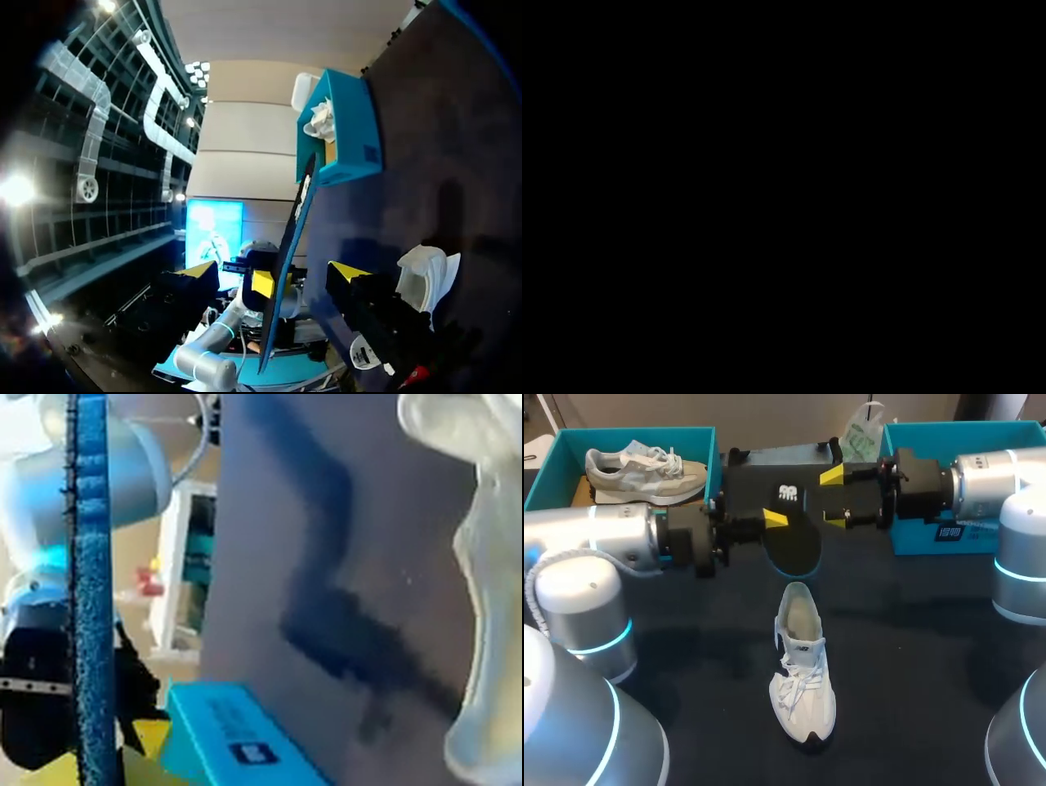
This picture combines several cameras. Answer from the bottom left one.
Input: Which lies at a shorter distance from the camera: point [309, 608] or point [277, 548]?
A) point [309, 608] B) point [277, 548]
Output: A) point [309, 608]
Input: In this photo, does point [163, 649] lie less than 85 centimetres from the point the shot was taken from?
A) No B) Yes
Output: A) No
Input: Need depth of point [362, 469] from the camera.
A) 48.2 centimetres B) 11.6 centimetres C) 23.7 centimetres D) 98.2 centimetres
Output: A) 48.2 centimetres
Input: how far away is point [280, 481] from the camera in this shot
A) 69.0 centimetres B) 39.1 centimetres C) 12.5 centimetres D) 22.1 centimetres
Output: A) 69.0 centimetres
Input: Is point [197, 608] in front of point [444, 423], as seen from the camera?
A) Yes B) No
Output: B) No
